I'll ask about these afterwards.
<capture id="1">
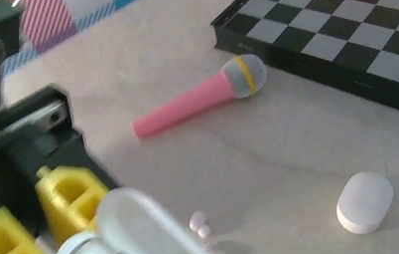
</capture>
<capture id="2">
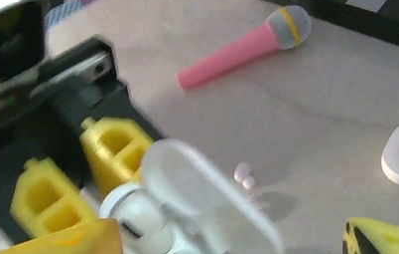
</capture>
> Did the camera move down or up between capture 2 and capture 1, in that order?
Up
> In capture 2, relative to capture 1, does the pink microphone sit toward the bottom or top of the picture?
Top
